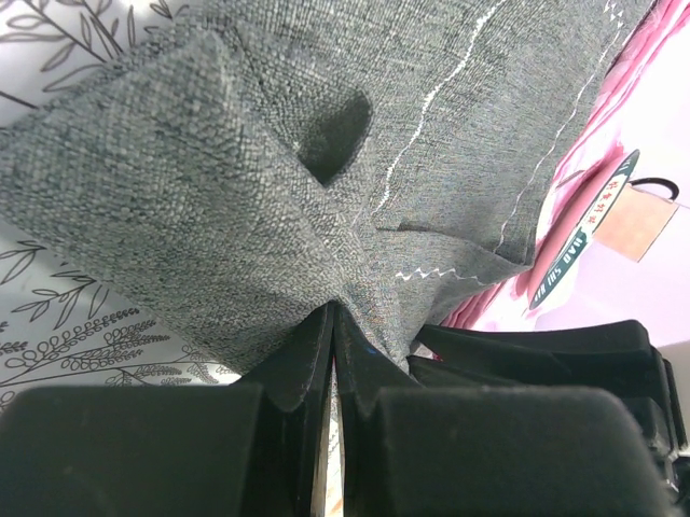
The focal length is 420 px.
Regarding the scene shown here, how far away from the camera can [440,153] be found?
0.154 metres

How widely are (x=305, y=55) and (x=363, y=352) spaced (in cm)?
6.6

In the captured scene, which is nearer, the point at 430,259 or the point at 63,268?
the point at 63,268

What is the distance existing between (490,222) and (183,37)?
0.729 ft

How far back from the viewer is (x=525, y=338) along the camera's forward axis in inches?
9.49

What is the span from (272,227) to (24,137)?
48 mm

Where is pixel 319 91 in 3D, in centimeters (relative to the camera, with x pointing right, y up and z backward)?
(-0.4, 3.8, -9.4)

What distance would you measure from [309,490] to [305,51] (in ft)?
0.272

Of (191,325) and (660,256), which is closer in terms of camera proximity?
(191,325)

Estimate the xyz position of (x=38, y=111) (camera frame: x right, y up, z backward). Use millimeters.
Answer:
(-46, 23, -64)

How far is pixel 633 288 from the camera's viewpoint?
2.601 ft

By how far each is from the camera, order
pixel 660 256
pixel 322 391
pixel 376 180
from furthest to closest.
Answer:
pixel 660 256 → pixel 376 180 → pixel 322 391

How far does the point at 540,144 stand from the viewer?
0.800ft

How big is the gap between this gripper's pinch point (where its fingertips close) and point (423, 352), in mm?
147

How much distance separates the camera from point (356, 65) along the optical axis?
9.9 cm

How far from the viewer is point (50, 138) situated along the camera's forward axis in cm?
6.4

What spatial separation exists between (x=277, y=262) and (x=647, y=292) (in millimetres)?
905

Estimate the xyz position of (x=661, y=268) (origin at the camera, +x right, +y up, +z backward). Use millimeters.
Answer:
(608, -12, -781)

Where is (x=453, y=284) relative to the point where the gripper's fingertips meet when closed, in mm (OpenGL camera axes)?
(67, 5, -89)

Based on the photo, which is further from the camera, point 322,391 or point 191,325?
point 191,325

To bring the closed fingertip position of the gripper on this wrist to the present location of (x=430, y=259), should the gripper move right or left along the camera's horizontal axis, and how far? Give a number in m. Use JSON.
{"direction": "right", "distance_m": 0.046}

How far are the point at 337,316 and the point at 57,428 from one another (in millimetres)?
99

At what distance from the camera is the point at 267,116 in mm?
90

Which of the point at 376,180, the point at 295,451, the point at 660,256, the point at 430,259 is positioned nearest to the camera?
the point at 295,451

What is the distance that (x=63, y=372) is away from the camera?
0.307ft

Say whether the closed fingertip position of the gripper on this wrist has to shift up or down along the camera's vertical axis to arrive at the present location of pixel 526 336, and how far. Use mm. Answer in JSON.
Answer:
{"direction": "down", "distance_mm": 25}

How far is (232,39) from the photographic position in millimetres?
77
